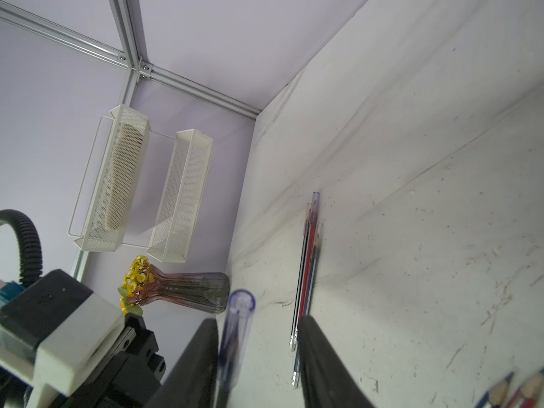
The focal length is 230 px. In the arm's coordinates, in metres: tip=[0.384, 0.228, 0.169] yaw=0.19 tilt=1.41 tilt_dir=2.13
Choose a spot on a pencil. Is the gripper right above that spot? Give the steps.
Pencil: pixel (527, 394)
Where the gripper would land: (485, 358)
Offset right in the image ≈ 0.013 m
Offset up in the image ≈ -0.017 m
Image right, in the arm's axes = (cos(yaw), sin(yaw)) = (cos(0.19), sin(0.19)) = (0.982, 0.189)
Image up, in the arm's axes = (-sin(yaw), cos(yaw)) = (-0.189, 0.982)
Move = offset right · image right + offset up · image up = 0.013 · (0.982, 0.189) + (-0.017) · (-0.189, 0.982) = (0.016, -0.014) m
Target = tip + move = (0.384, 0.228) + (0.016, -0.014) = (0.400, 0.214) m
Distance to move = √(0.016² + (-0.014)²) = 0.021 m
Lined up (within 0.02 m)? 0.021 ≥ 0.02, so no
